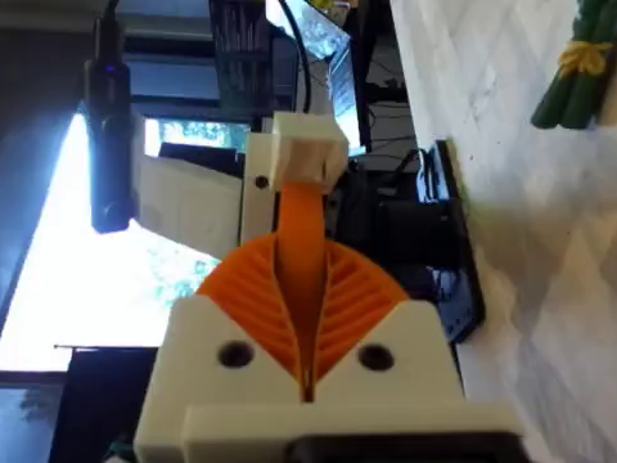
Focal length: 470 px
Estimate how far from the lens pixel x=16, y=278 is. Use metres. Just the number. 2.50
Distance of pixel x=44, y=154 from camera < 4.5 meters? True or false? True.
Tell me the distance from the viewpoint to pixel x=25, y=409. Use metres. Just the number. 2.21
